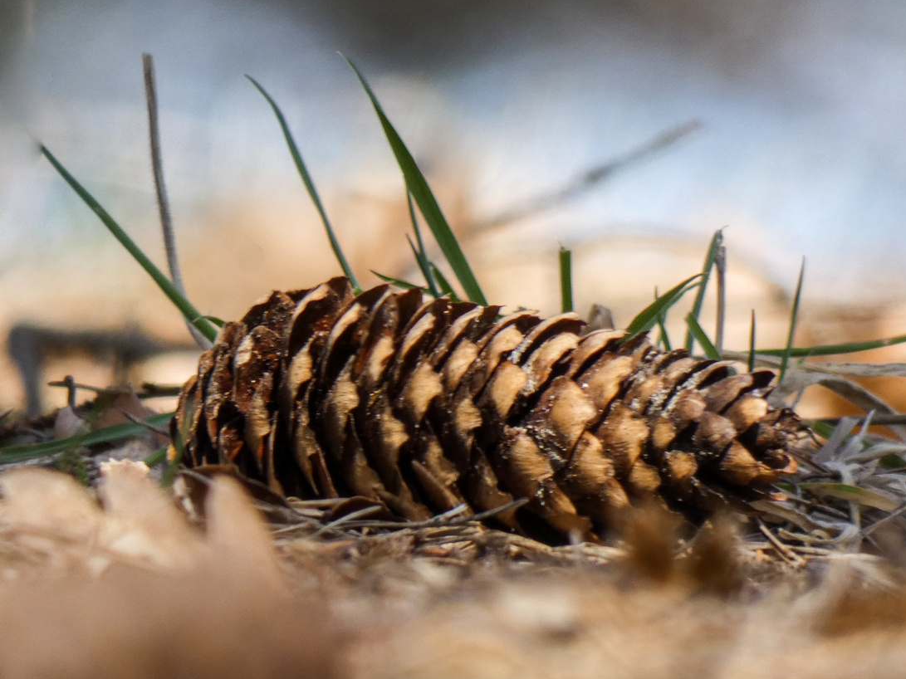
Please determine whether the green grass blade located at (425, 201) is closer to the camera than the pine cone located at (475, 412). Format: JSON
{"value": false}

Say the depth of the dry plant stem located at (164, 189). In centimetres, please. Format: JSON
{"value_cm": 23.1}

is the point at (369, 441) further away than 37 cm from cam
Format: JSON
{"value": false}

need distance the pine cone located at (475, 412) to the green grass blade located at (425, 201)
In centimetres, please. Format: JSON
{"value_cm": 6.3}

